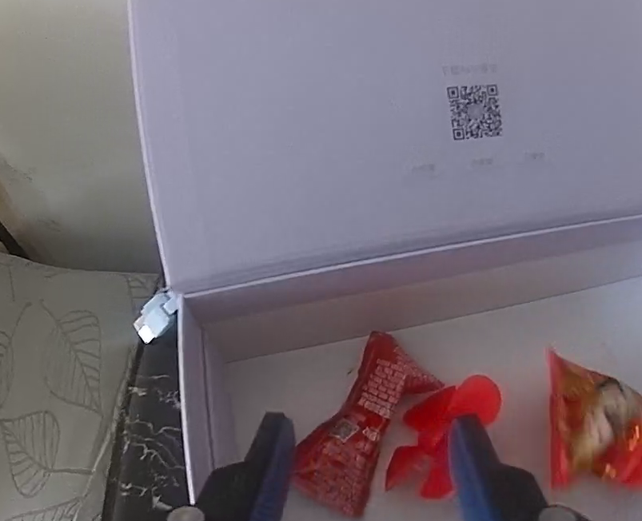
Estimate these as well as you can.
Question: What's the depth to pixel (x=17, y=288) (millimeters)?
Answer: 589

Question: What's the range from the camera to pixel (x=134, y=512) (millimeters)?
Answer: 175

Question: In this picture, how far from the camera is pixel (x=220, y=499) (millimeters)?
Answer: 83

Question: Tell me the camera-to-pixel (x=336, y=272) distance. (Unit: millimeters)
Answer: 167

